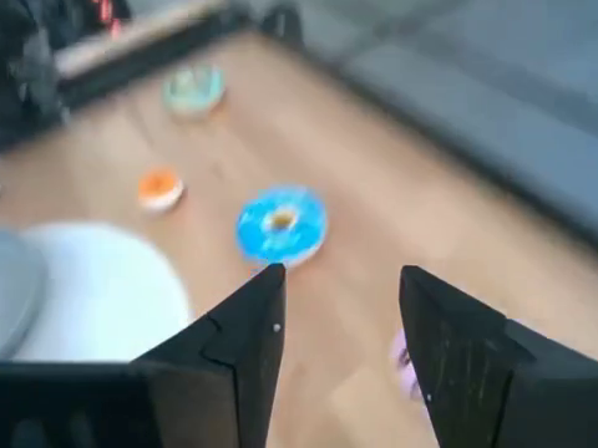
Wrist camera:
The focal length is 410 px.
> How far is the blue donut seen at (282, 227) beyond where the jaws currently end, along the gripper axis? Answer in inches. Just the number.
9.8
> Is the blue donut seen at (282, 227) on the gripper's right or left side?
left
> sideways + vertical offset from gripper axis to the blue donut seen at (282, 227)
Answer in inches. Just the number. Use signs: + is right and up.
(-1.3, -3.0)
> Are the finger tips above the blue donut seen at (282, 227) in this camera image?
no
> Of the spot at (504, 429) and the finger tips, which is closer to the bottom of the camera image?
the spot at (504, 429)
